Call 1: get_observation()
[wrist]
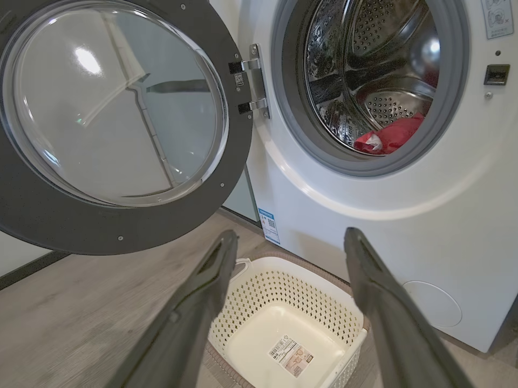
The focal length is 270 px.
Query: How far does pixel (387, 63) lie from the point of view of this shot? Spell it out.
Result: Six hundred sixteen millimetres.
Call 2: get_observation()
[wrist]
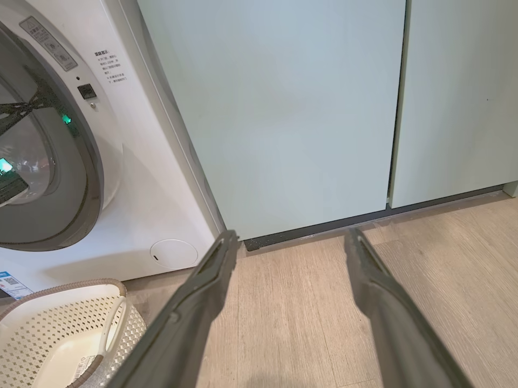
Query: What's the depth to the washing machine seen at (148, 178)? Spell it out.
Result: Five hundred fifty-two millimetres.
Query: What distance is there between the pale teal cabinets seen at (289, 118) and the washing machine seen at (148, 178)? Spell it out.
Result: Three hundred six millimetres.
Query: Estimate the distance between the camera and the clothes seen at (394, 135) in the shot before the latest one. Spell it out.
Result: Five hundred thirty-two millimetres.
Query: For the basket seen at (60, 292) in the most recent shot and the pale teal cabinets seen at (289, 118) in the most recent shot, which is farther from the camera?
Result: The basket.
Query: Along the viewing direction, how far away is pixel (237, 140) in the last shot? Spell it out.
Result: Five hundred twenty-one millimetres.
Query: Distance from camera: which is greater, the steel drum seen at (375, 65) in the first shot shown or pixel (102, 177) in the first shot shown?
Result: The steel drum seen at (375, 65) in the first shot shown.
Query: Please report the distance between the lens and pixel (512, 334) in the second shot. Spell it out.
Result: Four hundred thirty millimetres.
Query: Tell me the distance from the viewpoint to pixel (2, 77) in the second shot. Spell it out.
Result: Four hundred twenty-three millimetres.
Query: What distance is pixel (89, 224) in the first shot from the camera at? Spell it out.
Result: Four hundred seventy-six millimetres.
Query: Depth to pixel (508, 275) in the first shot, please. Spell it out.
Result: Three hundred twenty-five millimetres.
